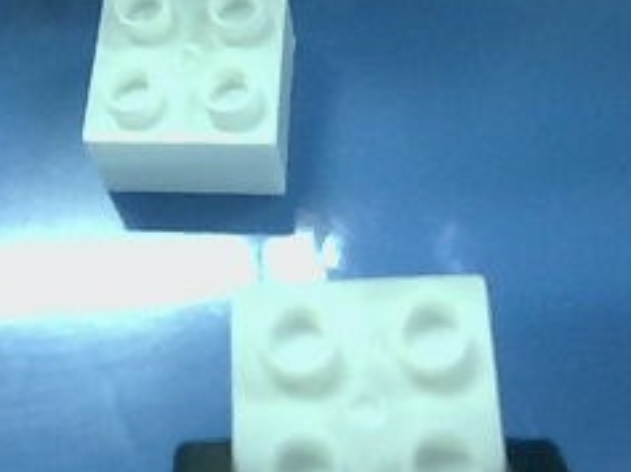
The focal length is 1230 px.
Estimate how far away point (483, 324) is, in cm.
14.8
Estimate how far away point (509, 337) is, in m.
0.197
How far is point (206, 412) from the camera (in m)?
0.195
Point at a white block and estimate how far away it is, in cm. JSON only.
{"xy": [190, 97], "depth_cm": 20.2}
